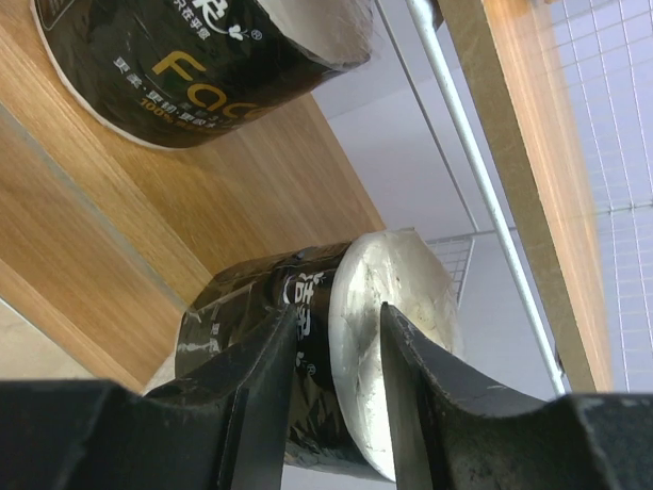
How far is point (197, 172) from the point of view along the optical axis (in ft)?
0.74

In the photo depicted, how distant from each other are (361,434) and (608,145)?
28.2cm

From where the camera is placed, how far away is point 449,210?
0.44m

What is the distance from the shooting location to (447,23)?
0.299 feet

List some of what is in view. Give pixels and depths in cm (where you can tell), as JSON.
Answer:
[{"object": "black paper towel roll", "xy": [245, 326]}, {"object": "wooden board", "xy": [117, 229], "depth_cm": 18.9}]

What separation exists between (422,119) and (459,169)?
88 mm

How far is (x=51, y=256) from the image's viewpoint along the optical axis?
0.38m

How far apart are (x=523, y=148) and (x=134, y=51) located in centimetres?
13.6

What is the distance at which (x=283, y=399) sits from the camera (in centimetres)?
11.2

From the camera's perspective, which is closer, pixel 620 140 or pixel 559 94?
pixel 559 94

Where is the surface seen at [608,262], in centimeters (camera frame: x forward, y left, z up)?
(33.6, -23.3, -1.4)

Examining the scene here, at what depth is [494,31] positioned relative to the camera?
0.305 feet

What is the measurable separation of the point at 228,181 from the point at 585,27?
0.23 metres

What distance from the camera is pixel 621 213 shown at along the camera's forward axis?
32.4cm

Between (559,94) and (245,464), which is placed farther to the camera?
(559,94)

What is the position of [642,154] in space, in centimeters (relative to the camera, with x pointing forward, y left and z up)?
(28.7, -22.4, 6.4)

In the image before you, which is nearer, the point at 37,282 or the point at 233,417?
the point at 233,417

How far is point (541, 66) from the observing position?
16.3 cm
